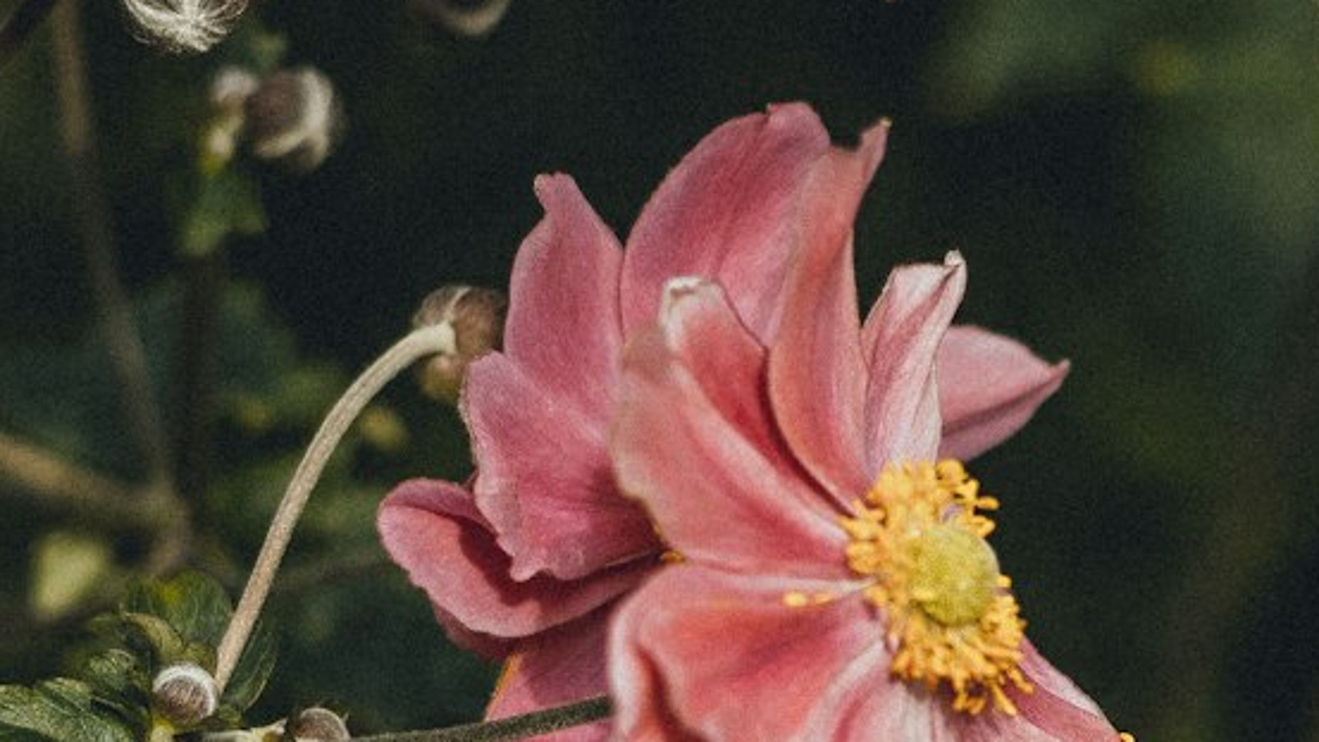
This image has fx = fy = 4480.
In camera coordinates, the flower center disc @ <938, 583> has a depth of 32.0 cm.
The 3D distance between the flower center disc @ <938, 583> and the pink flower @ <573, 499> comes to 2.7 cm.
The z-distance from the camera to the pink flower @ <573, 499> is 31.3 cm.
